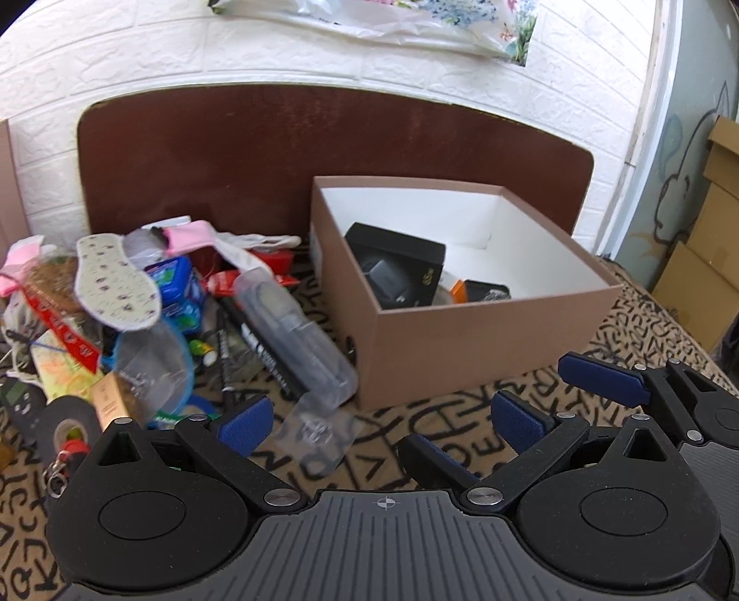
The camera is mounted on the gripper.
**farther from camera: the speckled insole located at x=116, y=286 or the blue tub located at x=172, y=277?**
the blue tub

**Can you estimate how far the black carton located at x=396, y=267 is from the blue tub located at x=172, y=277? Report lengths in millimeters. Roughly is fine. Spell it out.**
two hundred fourteen millimetres

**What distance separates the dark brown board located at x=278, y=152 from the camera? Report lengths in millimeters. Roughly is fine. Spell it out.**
three hundred eighty-eight millimetres

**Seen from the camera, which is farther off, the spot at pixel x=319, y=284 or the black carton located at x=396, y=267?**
the spot at pixel x=319, y=284

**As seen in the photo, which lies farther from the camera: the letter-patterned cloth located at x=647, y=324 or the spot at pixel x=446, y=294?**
the letter-patterned cloth located at x=647, y=324

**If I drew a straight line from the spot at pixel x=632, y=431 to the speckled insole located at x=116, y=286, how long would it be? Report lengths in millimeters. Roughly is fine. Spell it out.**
three hundred thirty-nine millimetres

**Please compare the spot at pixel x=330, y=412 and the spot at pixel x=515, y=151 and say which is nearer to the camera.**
the spot at pixel x=330, y=412

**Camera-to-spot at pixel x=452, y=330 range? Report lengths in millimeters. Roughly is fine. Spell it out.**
two hundred fifty-nine millimetres

